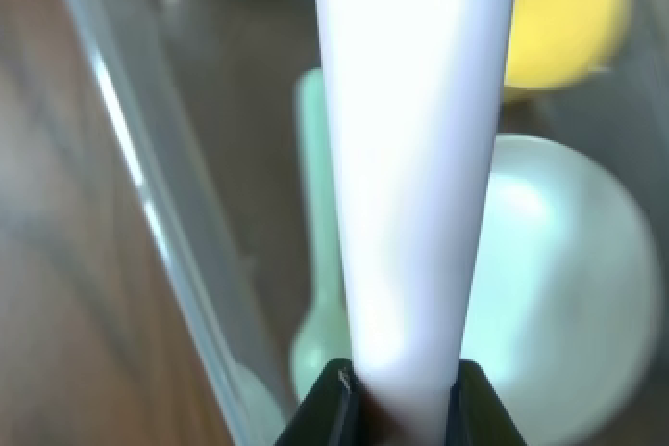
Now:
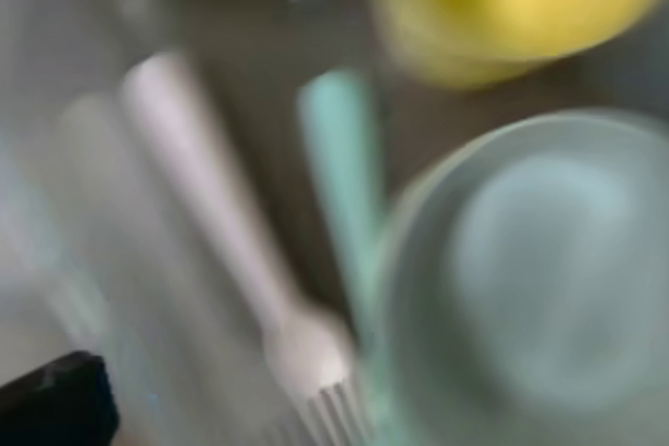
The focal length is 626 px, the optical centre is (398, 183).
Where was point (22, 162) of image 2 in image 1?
[61, 109]
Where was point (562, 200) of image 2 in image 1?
[514, 205]
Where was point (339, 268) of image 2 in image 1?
[318, 243]
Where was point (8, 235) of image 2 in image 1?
[36, 169]
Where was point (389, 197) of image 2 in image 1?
hidden
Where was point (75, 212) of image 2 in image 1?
[100, 159]
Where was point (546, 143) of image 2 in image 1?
[510, 156]
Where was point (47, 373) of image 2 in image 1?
on the gripper
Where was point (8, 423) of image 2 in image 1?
on the gripper
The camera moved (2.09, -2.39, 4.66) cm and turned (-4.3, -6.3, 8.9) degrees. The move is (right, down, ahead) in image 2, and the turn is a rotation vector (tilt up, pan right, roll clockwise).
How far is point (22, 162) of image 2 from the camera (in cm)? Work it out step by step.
In image 1: (61, 109)
Lens distortion: small
With the camera's turn undone = (61, 109) rotated by (4.3, 6.3, -8.9) degrees = (132, 112)
Disparity in x = 132 - 22 = 110 px
Pixels from centre = 132 - 398 = -266 px
Depth = (focal length × move right - pixels from centre × move ahead) / disparity = (626 × 2.09 - (-266) × 4.66) / 110 = (1308.34 - (-1239.56)) / 110 = 2547.9 / 110 = 23.2 cm
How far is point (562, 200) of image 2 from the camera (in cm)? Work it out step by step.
In image 1: (514, 205)
Lens distortion: small
With the camera's turn undone = (514, 205) rotated by (4.3, 6.3, -8.9) degrees = (585, 134)
Disparity in y = 134 - 200 = -66 px
Pixels from centre = 134 - 183 = -49 px
Depth = (focal length × move down - pixels from centre × move ahead) / disparity = (626 × (-2.39) - (-49) × 4.66) / (-66) = (-1496.14 - (-228.34)) / (-66) = -1267.8 / (-66) = 19.2 cm
